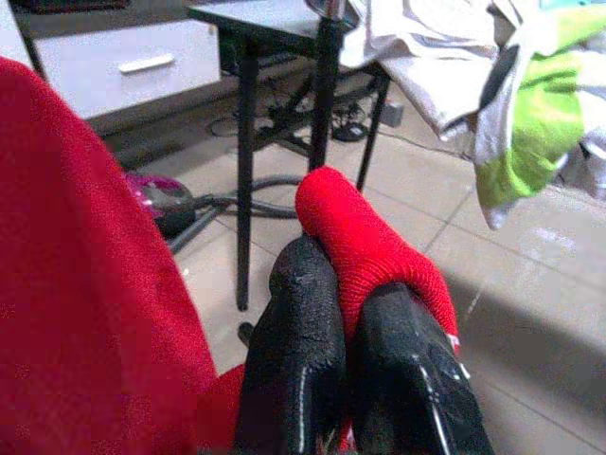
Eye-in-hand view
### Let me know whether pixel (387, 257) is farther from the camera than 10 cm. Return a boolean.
false

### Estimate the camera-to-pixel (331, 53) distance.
40.8 cm

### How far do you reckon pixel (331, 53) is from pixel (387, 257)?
39.0 cm

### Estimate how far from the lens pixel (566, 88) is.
33.2 cm

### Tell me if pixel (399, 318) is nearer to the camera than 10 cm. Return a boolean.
true

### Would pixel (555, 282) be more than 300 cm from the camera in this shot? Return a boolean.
false

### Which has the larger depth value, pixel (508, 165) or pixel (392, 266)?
pixel (508, 165)

